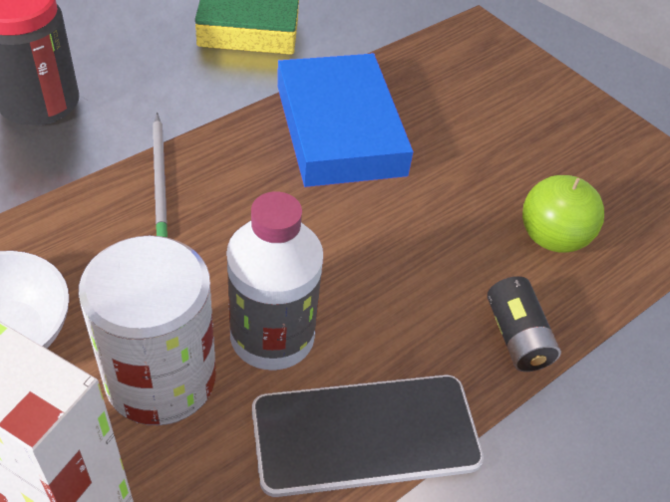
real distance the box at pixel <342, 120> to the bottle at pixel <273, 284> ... 0.241 m.
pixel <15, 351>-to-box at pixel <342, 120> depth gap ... 0.330 m.
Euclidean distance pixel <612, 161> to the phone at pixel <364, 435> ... 0.362 m.
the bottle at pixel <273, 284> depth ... 0.481 m.
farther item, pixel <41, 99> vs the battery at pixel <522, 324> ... Pixel <41, 99>.
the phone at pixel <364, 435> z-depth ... 0.516 m.
